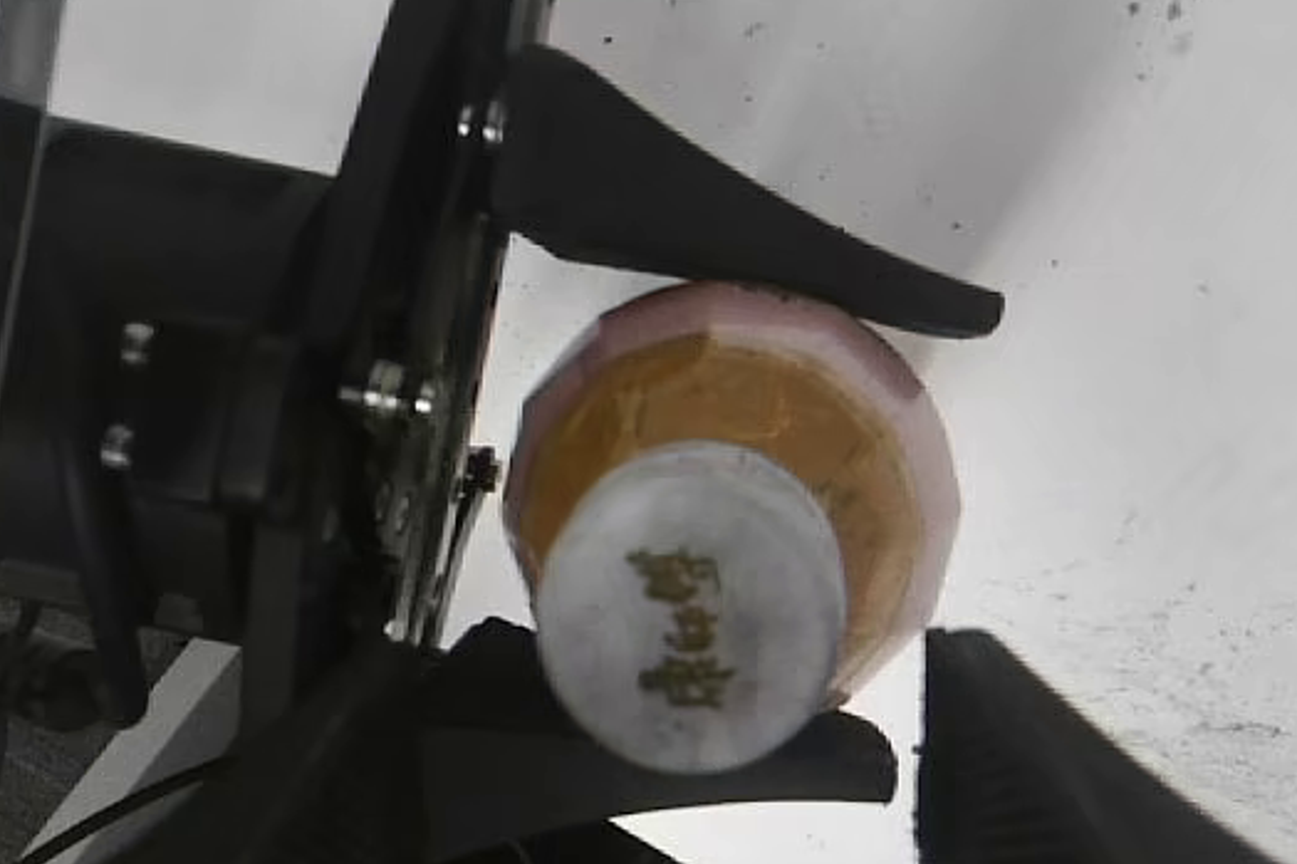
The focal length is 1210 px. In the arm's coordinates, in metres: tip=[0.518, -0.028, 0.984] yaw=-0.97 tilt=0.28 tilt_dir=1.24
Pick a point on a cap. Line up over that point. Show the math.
Cap: at (684, 610)
Where the gripper would land: (671, 726)
Gap right in the picture: about 0.003 m
Gap up in the picture: about 0.015 m
Picture right, in the arm's axes = (cos(yaw), sin(yaw)) = (cos(-0.97), sin(-0.97)) = (0.565, -0.825)
Picture up, in the arm's axes = (-sin(yaw), cos(yaw)) = (0.825, 0.565)
Move = gap right * picture right + gap up * picture up = 0.003 * (0.565, -0.825) + 0.015 * (0.825, 0.565) = (0.014, 0.006) m
New position = tip + move = (0.518, -0.028) + (0.014, 0.006) = (0.532, -0.022) m
Length of the move = sqrt(0.014^2 + 0.006^2) = 0.015 m
Already lined up (within 0.02 m)? 0.015 < 0.02, so yes
